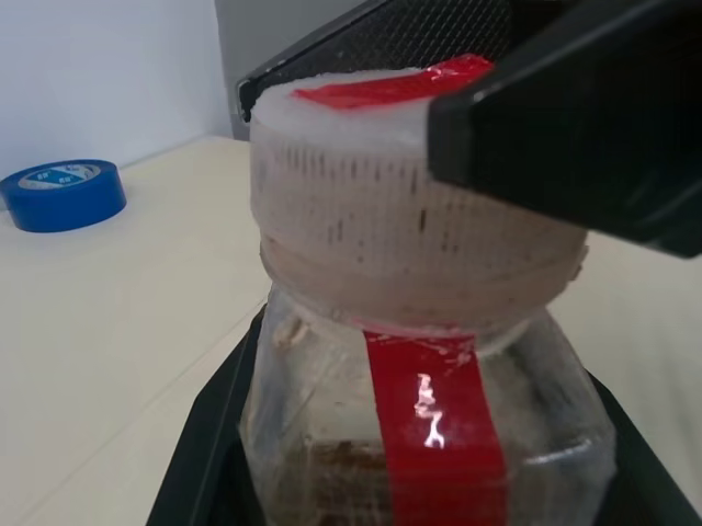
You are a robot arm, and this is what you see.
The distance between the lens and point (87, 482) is 22.6 cm.
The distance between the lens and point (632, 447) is 6.5 cm.
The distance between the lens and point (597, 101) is 3.5 cm.
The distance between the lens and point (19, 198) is 45.5 cm.
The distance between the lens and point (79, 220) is 48.6 cm.
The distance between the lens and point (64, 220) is 47.8 cm.
